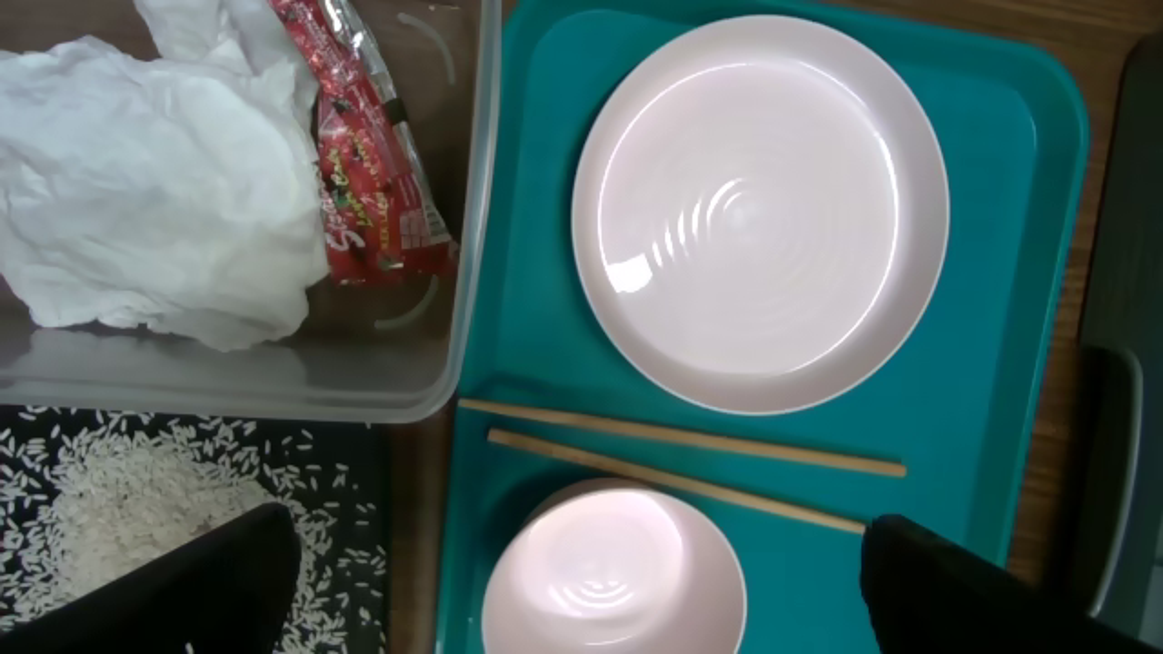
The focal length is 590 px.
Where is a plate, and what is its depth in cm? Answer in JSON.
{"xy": [760, 188], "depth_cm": 29.6}
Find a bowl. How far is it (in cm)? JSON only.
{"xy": [615, 580], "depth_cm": 30.7}
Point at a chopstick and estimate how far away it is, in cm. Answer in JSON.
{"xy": [785, 453], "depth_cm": 31.3}
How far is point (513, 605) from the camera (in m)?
0.29
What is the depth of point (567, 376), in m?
0.30
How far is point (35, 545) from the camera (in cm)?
27.5
